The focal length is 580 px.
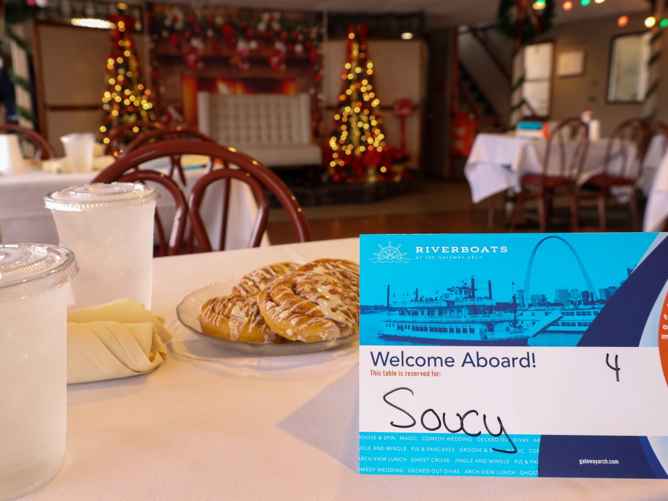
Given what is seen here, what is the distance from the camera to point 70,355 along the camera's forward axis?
555 millimetres

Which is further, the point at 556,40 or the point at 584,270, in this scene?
the point at 556,40

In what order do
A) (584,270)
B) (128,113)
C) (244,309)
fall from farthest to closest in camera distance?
(128,113), (244,309), (584,270)

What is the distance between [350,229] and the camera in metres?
5.37

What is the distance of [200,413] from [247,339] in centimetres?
12

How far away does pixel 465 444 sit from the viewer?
428 millimetres

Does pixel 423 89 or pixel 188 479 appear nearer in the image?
pixel 188 479

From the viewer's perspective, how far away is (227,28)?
7.74 m

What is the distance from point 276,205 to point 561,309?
6452 mm

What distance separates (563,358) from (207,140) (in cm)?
187

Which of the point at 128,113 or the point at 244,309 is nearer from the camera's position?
the point at 244,309

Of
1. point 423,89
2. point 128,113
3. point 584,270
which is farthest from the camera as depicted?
point 423,89

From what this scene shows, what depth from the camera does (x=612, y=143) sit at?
15.5 feet

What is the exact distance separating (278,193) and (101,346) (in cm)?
80

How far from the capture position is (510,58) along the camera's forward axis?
9.84 m

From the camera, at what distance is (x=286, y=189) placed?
131 cm

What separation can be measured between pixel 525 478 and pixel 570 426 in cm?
5

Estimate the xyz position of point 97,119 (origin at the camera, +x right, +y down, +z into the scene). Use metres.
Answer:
(-3.01, -1.67, 7.25)

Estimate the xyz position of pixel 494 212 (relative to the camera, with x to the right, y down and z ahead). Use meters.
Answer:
(1.71, -0.41, 6.19)

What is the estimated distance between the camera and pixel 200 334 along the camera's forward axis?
65 centimetres

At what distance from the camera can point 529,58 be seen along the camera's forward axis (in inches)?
422

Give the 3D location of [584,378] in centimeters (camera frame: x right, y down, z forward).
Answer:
(18, 9, 42)

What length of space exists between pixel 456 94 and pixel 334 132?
2441 millimetres
